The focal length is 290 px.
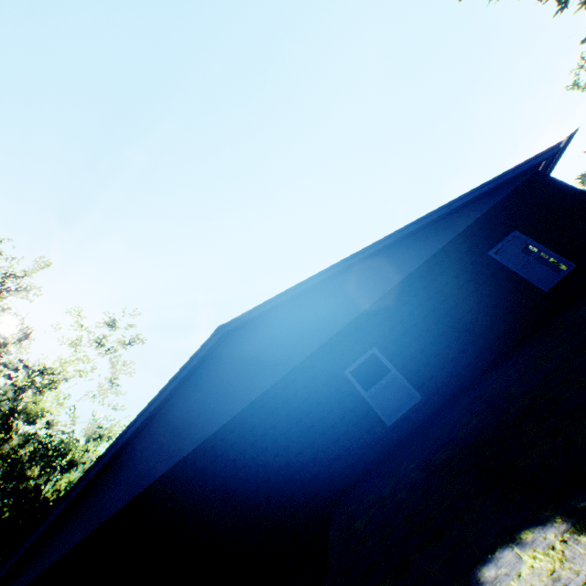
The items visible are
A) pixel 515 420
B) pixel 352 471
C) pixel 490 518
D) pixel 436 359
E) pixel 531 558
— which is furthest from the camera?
pixel 436 359

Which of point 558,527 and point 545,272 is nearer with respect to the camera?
point 558,527

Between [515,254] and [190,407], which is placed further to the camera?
[515,254]

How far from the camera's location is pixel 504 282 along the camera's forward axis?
746cm

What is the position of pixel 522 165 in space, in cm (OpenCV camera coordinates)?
(635, -354, 812)

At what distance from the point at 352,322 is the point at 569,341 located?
4371mm

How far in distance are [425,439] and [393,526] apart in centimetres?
238

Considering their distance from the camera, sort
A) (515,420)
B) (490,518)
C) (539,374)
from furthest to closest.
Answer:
(539,374), (515,420), (490,518)

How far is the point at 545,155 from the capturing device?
320 inches

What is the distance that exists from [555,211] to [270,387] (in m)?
9.02

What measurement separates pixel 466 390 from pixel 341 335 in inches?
123

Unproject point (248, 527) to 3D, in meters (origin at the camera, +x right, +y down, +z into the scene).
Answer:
(-1.01, 5.33, 6.65)

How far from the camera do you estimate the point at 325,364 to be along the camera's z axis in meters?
7.78

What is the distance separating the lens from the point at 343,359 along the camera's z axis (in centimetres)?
771

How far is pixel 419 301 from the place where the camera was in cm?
783

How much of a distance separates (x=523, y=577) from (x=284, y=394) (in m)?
5.96

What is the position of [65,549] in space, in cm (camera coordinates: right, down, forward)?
(-585, 661, 754)

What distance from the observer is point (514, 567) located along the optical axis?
2242 millimetres

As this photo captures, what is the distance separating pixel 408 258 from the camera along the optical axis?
27.7 ft

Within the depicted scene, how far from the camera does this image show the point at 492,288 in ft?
24.5

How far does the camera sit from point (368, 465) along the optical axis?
654 centimetres

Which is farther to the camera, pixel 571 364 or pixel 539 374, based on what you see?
pixel 539 374

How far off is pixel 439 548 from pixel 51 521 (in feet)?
30.8
